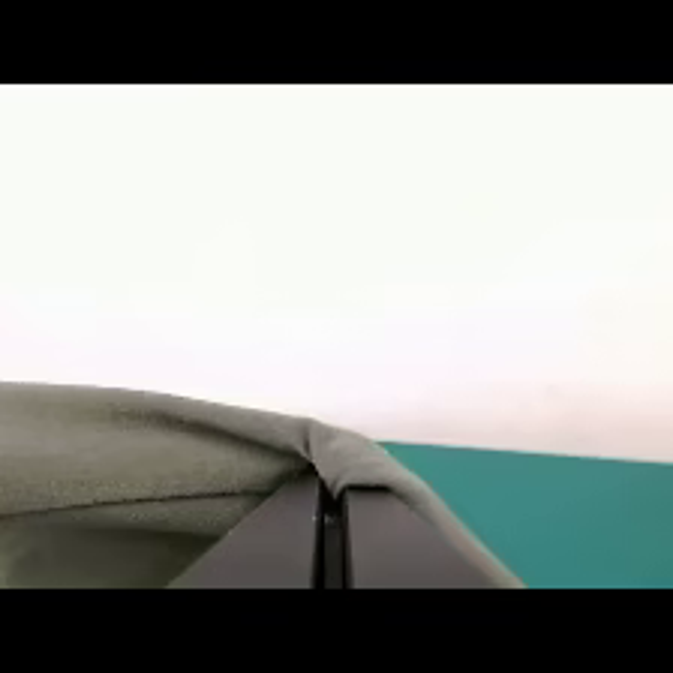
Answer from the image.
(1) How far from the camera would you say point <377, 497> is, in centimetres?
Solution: 14.2 cm
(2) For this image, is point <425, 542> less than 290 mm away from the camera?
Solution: yes
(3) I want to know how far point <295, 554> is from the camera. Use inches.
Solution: 4.7 in
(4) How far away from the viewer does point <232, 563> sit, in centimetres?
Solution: 11.1 cm
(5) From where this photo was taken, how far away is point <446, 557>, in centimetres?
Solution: 11.5 cm
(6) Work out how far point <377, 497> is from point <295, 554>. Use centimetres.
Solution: 3.0 cm
